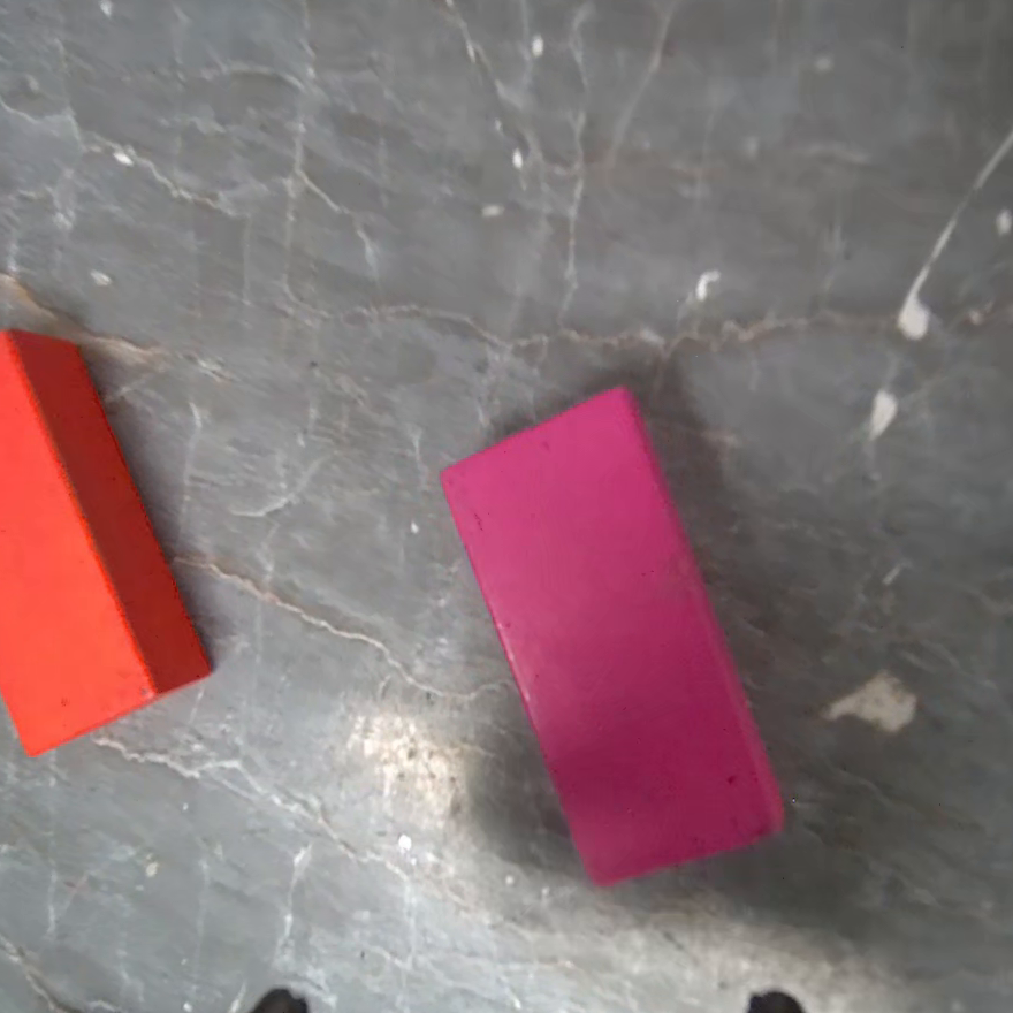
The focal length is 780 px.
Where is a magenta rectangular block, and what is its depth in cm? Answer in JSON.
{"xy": [607, 634], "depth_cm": 10.7}
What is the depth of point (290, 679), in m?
0.14
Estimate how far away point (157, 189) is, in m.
0.13
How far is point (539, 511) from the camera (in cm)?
10.7
